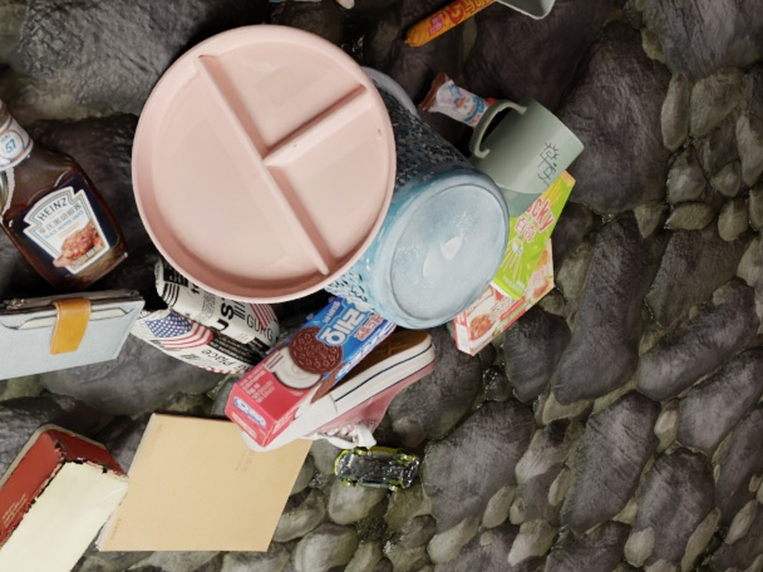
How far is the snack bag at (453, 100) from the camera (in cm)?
117.1
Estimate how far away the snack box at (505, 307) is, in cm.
130.9
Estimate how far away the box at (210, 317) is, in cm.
107.5
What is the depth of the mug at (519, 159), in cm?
118.3
